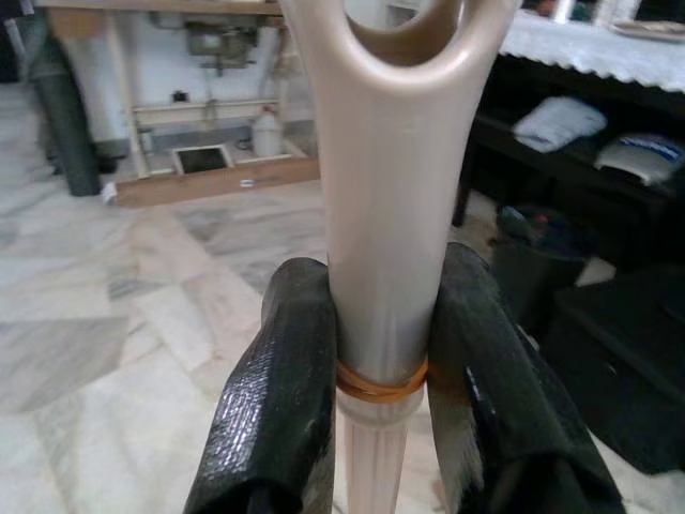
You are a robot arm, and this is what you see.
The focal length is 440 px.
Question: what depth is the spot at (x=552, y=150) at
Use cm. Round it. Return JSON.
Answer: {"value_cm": 124}

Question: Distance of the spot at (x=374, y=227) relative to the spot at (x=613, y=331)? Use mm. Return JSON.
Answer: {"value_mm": 1005}

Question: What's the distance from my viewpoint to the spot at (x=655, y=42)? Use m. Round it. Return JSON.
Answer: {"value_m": 1.07}

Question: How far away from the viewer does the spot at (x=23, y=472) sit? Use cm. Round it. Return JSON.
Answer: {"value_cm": 82}

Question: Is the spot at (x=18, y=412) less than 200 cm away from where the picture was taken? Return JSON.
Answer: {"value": true}

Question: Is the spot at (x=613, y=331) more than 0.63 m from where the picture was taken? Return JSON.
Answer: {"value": true}

